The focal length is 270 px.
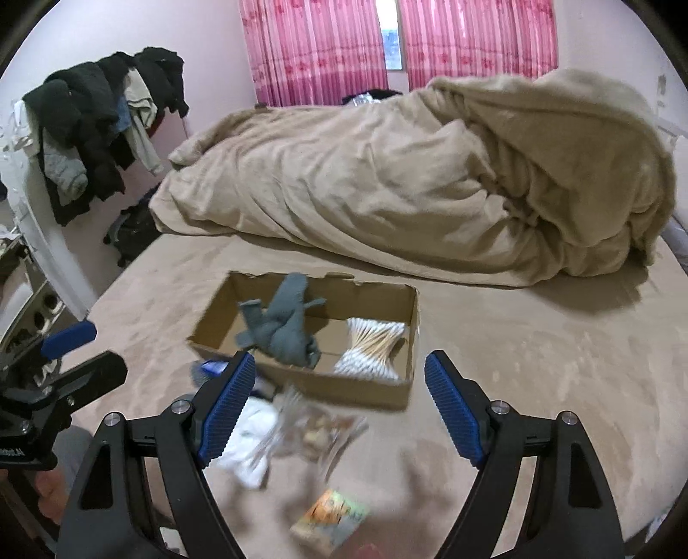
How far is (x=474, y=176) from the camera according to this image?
324 millimetres

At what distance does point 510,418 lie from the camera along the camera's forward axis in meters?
0.06

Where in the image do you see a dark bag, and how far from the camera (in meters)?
(133,232), 1.077 meters

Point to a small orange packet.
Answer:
(330, 520)

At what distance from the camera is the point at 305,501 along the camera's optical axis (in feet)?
0.62

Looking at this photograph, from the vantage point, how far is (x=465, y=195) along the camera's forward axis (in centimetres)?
32.4

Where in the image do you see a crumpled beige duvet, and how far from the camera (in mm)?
[430, 172], 323 mm

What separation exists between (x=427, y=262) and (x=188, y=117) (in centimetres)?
216.9

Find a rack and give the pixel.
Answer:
[98,125]

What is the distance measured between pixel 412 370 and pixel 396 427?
0.257 ft

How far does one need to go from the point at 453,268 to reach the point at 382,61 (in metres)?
2.48

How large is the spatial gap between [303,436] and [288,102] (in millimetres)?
2903

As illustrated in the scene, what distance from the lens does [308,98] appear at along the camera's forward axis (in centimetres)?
219.6

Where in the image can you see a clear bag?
(313, 430)

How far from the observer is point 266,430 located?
216 mm

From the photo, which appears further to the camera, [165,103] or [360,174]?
[165,103]

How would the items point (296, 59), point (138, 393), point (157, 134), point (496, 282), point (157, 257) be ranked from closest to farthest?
point (138, 393)
point (496, 282)
point (157, 257)
point (157, 134)
point (296, 59)

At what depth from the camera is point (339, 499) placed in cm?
17.5

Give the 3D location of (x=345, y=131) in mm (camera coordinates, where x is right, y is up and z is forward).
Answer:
(10, 322, 503)

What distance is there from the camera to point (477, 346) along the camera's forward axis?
29.8cm

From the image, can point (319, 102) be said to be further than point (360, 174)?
Yes

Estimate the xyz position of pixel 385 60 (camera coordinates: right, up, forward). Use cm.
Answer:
(44.1, 213.0, 186.2)

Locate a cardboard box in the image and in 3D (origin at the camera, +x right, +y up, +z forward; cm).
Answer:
(404, 301), at (7.6, -2.3, 30.5)
